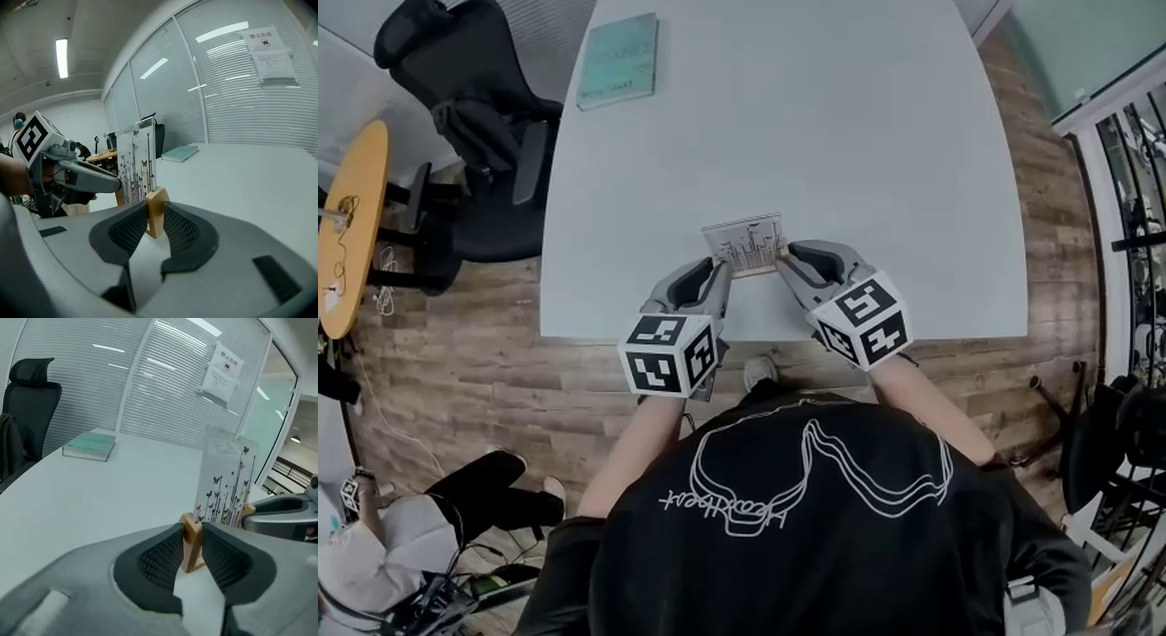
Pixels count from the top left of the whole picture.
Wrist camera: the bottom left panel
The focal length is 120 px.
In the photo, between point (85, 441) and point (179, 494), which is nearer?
point (179, 494)

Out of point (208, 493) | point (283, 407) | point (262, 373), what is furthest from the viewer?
point (283, 407)

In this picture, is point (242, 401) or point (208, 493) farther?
point (242, 401)

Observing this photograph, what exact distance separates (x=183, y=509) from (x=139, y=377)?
916mm

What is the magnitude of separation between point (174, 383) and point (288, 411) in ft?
5.876

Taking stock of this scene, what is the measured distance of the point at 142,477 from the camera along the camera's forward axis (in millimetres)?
435

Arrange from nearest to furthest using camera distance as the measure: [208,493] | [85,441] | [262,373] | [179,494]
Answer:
[208,493]
[179,494]
[85,441]
[262,373]

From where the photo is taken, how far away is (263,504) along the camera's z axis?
0.137m

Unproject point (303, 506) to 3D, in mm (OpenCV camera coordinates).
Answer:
(183, 47, 86)

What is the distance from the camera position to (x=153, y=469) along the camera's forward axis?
503mm

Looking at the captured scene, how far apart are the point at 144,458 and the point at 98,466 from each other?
0.215 meters

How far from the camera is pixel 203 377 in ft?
2.433

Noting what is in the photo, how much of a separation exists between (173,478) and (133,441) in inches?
17.43

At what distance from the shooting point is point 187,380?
75.5 cm

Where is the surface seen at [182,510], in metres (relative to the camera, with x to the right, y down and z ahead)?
(0.061, 0.094, 0.322)

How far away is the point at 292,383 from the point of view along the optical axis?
0.759 meters

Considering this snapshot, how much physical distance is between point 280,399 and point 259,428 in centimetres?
60.9

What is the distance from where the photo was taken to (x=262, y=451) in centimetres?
129.1

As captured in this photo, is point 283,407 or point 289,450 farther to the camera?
point 289,450

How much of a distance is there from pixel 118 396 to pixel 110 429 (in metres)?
0.248

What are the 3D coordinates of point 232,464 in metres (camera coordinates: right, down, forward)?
(0.076, -0.012, 0.108)

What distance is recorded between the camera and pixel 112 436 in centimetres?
64.1

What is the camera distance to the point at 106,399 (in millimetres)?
781
